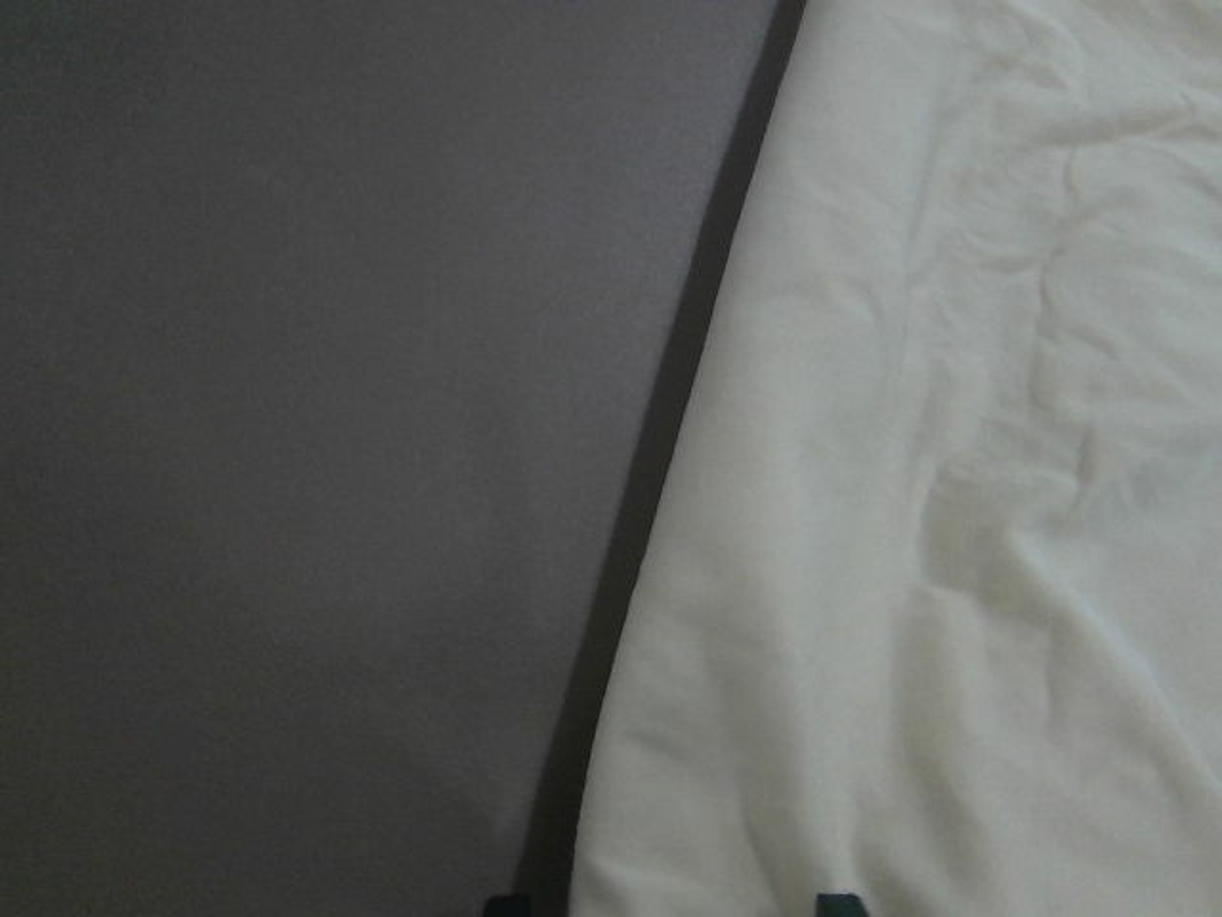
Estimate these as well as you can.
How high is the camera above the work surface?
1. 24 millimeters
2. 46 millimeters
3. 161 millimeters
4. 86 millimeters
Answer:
3.
